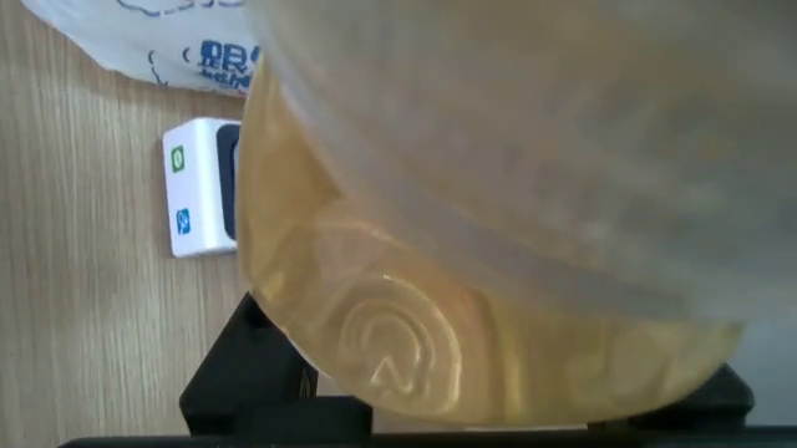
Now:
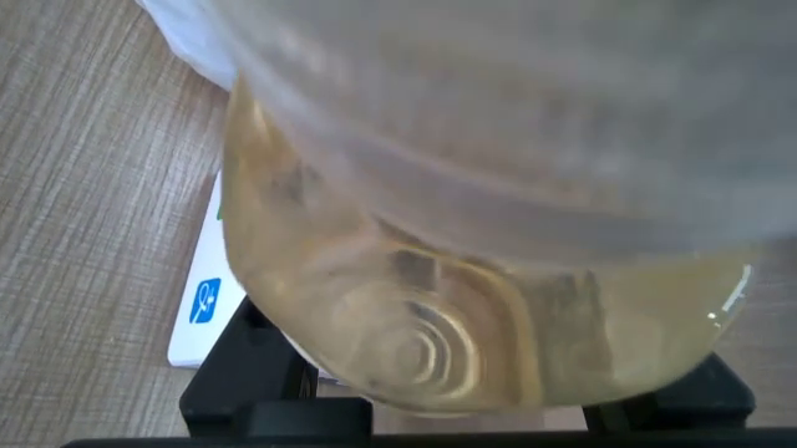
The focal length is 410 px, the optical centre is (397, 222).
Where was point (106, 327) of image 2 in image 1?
[135, 246]
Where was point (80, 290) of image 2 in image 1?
[113, 231]
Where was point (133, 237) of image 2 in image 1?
[128, 194]
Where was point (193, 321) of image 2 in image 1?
[181, 233]
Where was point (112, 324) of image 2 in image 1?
[137, 244]
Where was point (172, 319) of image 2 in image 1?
[168, 234]
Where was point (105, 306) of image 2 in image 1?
[130, 236]
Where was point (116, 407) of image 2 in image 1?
[157, 283]
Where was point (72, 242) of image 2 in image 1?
[97, 206]
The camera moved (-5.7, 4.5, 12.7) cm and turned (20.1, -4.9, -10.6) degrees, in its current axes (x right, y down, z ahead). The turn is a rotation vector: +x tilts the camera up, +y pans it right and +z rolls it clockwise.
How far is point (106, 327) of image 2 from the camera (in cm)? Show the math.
Match in image 1: (135, 246)
Lens distortion: small
With the camera's turn undone = (135, 246) rotated by (-20.1, 4.9, 10.6) degrees = (154, 345)
Disparity in x = 154 - 106 = 48 px
Pixels from centre = 154 - 397 = -243 px
Depth = (focal length * move right - pixels from centre * move ahead) / disparity = (410 * (-5.7) - (-243) * 12.7) / 48 = (-2337 - (-3086.1)) / 48 = 749.1 / 48 = 15.6 cm
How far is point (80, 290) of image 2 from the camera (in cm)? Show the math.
Match in image 1: (113, 231)
Lens distortion: small
With the camera's turn undone = (113, 231) rotated by (-20.1, 4.9, 10.6) degrees = (140, 326)
Disparity in x = 140 - 80 = 60 px
Pixels from centre = 140 - 397 = -257 px
Depth = (focal length * move right - pixels from centre * move ahead) / disparity = (410 * (-5.7) - (-257) * 12.7) / 60 = (-2337 - (-3263.9)) / 60 = 926.9 / 60 = 15.4 cm
